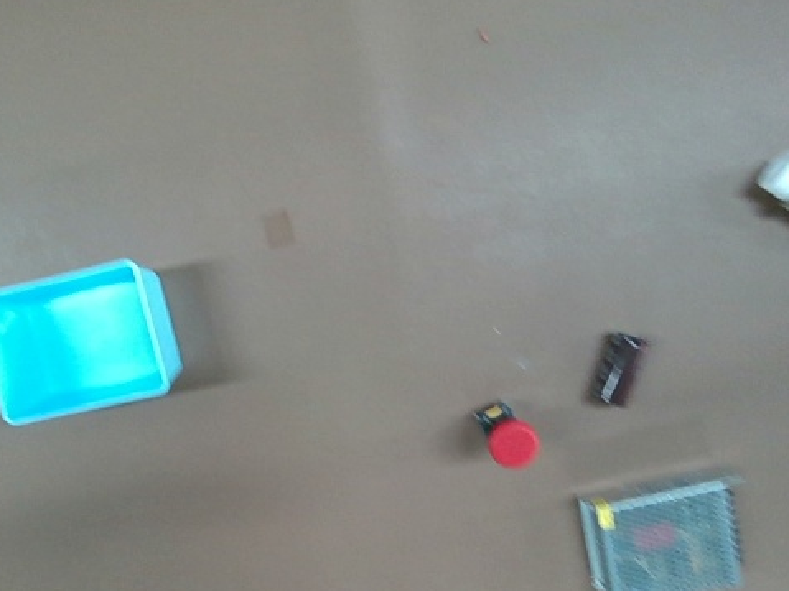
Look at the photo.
**Ignoring how they appear in the image, which is smaller: the power supply seen at (662, 542) or the dark cylinder seen at (618, 367)?**
the dark cylinder

**Compared to the blue box seen at (74, 341), is the red button seen at (508, 443) more to the left or to the right in this photo?**
right

**Which way, right or left, should the dark cylinder seen at (618, 367) be shifted to be centred horizontally in the image?**
left

**I need the blue box seen at (74, 341) at the power supply seen at (662, 542). Do I move it left or right in the picture?**
right

**Up or down: where is the power supply seen at (662, 542) in the image relative to the blue box seen at (74, 341)?**
down

**To be placed on the red button seen at (508, 443), does the power supply seen at (662, 542) have to go down or up in the frame?**
up

